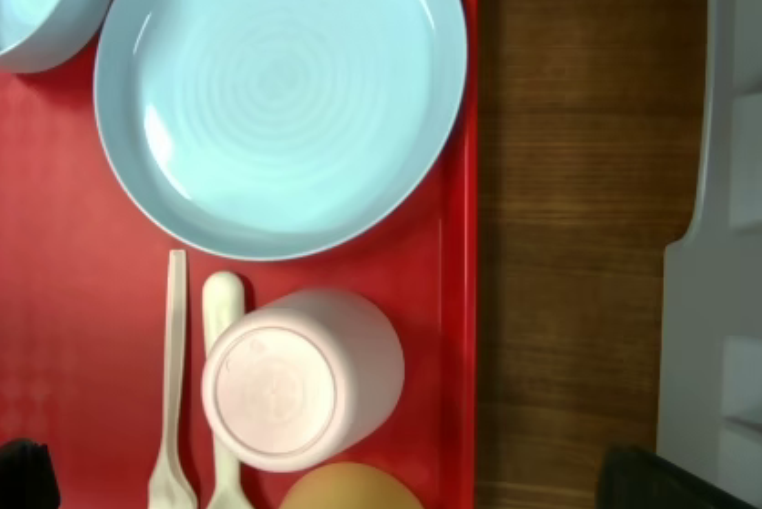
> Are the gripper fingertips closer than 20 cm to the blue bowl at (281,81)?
No.
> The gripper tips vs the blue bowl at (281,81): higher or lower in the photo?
Lower.
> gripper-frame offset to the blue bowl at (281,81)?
Left: 2.4 cm, up: 2.6 cm, forward: 23.6 cm.
